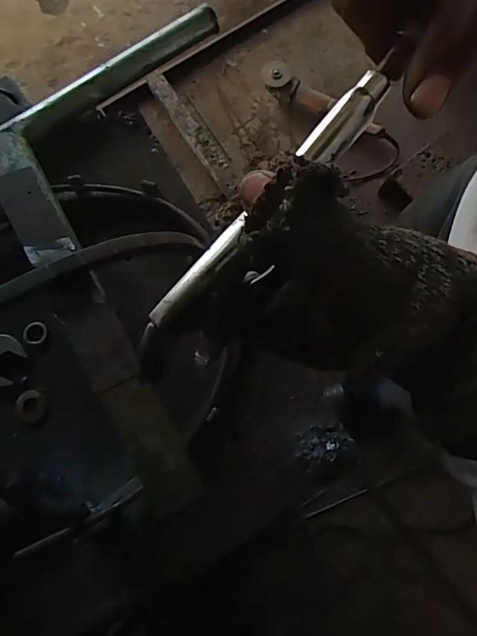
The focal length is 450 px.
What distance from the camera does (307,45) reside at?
4.460 ft

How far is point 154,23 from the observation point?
1427mm

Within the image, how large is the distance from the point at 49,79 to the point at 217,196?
72.2cm

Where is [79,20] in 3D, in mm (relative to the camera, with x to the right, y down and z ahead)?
(-527, -984, 1477)

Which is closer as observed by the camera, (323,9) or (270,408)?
(270,408)

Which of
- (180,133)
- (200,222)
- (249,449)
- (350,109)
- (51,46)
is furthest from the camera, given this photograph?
(51,46)

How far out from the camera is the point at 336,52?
136.3 cm

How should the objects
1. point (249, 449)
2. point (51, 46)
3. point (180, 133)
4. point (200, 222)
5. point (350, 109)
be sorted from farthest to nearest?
point (51, 46), point (180, 133), point (200, 222), point (249, 449), point (350, 109)

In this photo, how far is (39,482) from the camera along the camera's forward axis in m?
0.313

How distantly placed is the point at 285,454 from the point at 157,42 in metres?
0.354

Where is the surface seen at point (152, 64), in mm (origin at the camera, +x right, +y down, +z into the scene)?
(-75, -220, 388)

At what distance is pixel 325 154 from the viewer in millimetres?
186

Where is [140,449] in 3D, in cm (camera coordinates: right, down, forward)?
(-6.0, 8.1, 27.3)

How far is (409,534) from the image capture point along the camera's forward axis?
3.402 feet

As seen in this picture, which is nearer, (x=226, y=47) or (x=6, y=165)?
(x=6, y=165)

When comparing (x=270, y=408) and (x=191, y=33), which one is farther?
(x=191, y=33)

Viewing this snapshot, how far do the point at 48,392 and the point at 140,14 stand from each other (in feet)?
5.031

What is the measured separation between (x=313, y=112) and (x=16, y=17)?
3.742 ft

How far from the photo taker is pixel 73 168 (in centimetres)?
36.6

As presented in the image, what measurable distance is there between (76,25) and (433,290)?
1.733m

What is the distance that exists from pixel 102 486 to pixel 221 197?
105.5 cm

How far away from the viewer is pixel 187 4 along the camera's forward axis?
1440 millimetres

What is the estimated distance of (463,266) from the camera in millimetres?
169
